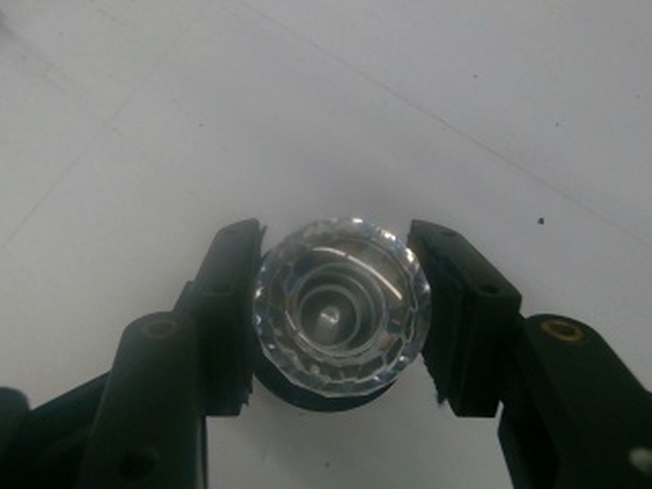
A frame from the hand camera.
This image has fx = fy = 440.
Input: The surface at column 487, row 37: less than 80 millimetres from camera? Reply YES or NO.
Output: NO
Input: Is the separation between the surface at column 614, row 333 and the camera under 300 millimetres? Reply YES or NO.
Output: YES
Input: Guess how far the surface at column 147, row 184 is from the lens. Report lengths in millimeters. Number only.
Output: 159
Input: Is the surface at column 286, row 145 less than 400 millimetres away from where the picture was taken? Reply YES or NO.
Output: YES
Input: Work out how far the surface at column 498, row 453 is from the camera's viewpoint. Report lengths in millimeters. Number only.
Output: 149
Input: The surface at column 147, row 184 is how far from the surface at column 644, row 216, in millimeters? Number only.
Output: 184
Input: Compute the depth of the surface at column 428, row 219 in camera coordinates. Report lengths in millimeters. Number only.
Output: 164
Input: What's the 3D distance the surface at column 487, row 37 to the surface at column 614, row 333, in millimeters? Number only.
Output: 122
